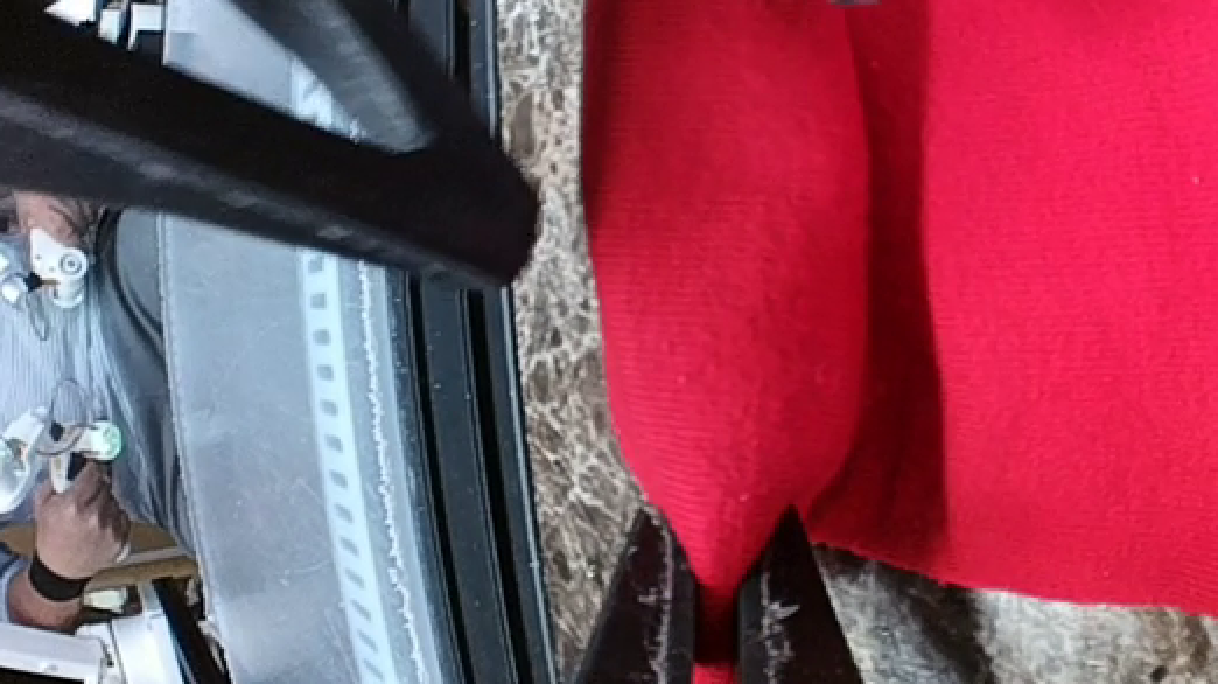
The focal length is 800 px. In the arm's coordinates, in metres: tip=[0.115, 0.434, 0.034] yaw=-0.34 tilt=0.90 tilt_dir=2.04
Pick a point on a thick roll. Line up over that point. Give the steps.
Thick roll: at (722, 285)
Where the gripper would land: (719, 548)
Offset right in the picture ≈ 0.003 m
Offset up in the picture ≈ 0.029 m
Picture right, in the arm's axes = (cos(yaw), sin(yaw)) = (cos(-0.34), sin(-0.34)) = (0.943, -0.333)
Picture up, in the arm's axes = (-sin(yaw), cos(yaw)) = (0.333, 0.943)
Move = offset right × picture right + offset up × picture up = 0.003 × (0.943, -0.333) + 0.029 × (0.333, 0.943) = (0.012, 0.026) m
Target = tip + move = (0.115, 0.434) + (0.012, 0.026) = (0.127, 0.460) m
Distance to move = √(0.012² + 0.026²) = 0.029 m
Lined up already (within 0.02 m)? 0.029 ≥ 0.02, so no
